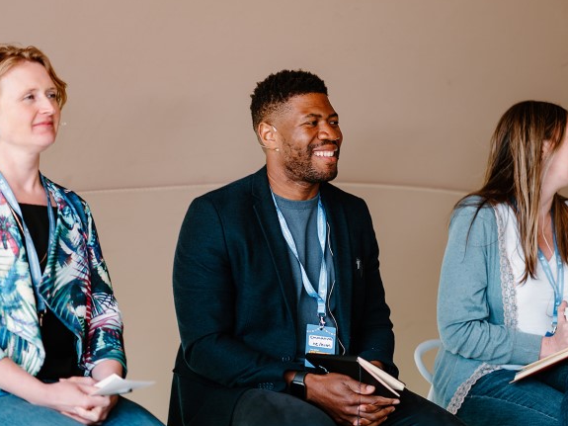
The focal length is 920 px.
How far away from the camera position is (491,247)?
3.48 m

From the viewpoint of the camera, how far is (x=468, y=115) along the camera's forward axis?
6.28 m

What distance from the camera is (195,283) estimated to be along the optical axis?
10.1 feet

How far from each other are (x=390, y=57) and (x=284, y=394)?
11.9 ft

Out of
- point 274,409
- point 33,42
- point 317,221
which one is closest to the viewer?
point 274,409

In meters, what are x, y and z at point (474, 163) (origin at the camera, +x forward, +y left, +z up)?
(6.42, -1.33, 0.34)

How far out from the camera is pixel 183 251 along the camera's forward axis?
3.14 m

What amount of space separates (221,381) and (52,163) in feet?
8.72

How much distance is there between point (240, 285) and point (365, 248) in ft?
1.88

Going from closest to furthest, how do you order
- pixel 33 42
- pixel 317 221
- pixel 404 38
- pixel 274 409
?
pixel 274 409, pixel 317 221, pixel 33 42, pixel 404 38

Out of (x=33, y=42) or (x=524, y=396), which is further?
(x=33, y=42)

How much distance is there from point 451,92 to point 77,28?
8.44 ft

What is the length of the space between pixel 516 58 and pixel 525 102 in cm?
266

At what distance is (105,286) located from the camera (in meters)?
2.87

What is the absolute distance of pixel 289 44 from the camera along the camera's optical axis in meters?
5.79

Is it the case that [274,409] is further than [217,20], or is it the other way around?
[217,20]

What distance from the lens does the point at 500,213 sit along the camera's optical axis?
354 cm

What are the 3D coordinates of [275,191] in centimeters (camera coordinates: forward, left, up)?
(334, 3, 8)

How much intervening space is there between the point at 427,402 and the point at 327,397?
1.31 feet

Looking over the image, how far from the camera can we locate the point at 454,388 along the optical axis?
11.2 ft

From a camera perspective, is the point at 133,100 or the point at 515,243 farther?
the point at 133,100

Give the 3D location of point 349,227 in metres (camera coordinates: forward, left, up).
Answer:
(3.39, -0.24, -0.05)

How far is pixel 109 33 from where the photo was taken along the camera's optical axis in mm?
5185
